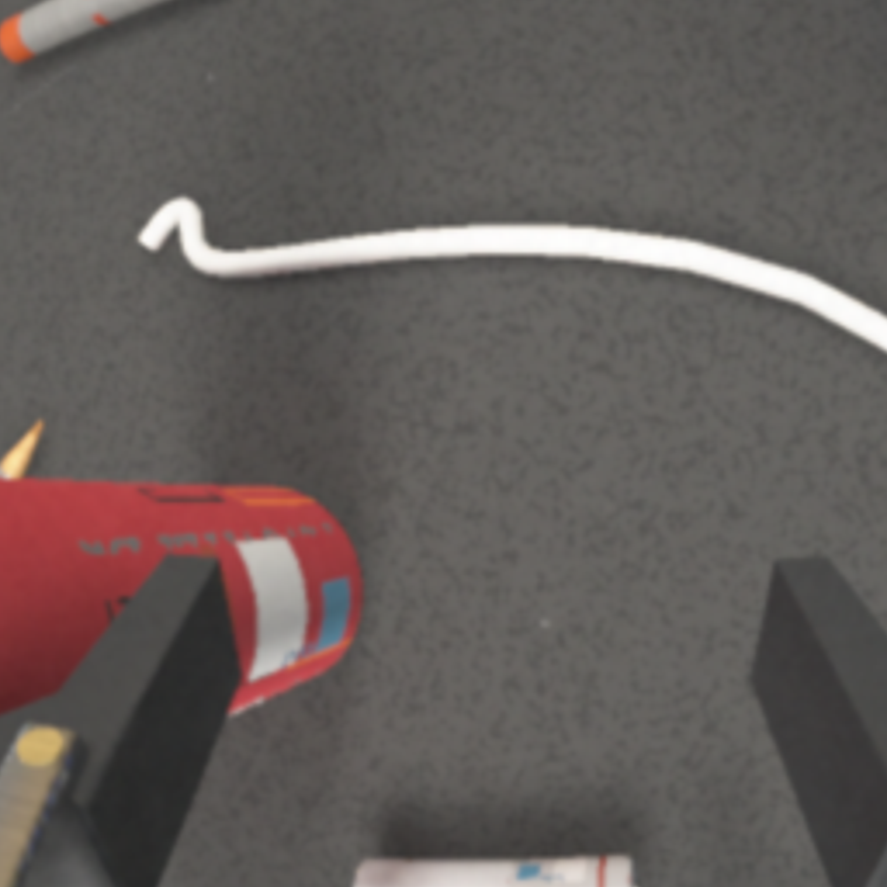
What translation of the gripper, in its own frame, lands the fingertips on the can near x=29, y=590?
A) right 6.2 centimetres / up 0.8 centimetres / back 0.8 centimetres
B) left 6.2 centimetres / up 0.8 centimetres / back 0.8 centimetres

B

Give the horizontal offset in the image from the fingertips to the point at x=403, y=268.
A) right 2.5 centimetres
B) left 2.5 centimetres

B

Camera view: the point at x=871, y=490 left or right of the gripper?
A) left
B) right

B

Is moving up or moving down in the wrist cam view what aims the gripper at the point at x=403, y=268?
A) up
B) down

A

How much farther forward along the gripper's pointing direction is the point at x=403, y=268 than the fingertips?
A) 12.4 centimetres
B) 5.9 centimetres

A

